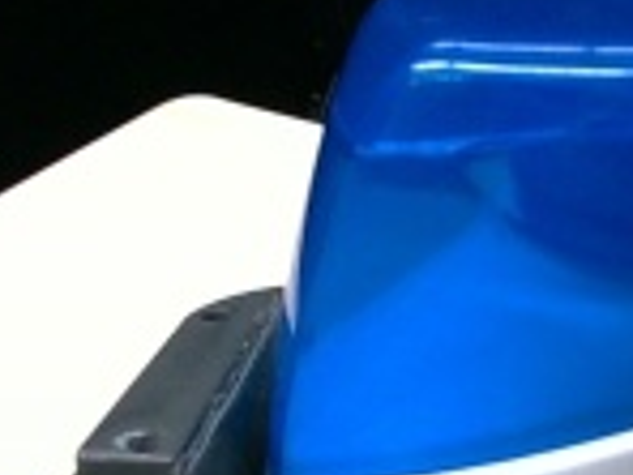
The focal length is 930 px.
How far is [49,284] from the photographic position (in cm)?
48.2

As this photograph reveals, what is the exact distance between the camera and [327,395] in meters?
0.072

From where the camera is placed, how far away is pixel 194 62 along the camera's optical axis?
1184mm

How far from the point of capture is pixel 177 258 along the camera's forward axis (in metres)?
0.478

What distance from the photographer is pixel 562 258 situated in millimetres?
60

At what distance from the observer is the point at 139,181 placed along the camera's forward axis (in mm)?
552

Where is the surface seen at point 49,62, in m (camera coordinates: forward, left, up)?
(1.023, 0.269, 0.180)

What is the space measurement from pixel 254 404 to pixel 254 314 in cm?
1.2

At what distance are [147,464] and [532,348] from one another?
2.9 centimetres

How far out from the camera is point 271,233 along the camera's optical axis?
0.479 m

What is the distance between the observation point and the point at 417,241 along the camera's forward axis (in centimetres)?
6.4

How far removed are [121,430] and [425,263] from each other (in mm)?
28

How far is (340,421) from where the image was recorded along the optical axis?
71 mm

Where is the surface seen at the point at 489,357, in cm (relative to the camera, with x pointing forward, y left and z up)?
(6.4, -1.2, -0.8)

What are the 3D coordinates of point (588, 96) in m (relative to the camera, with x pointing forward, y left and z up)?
(0.057, -0.017, 0.009)
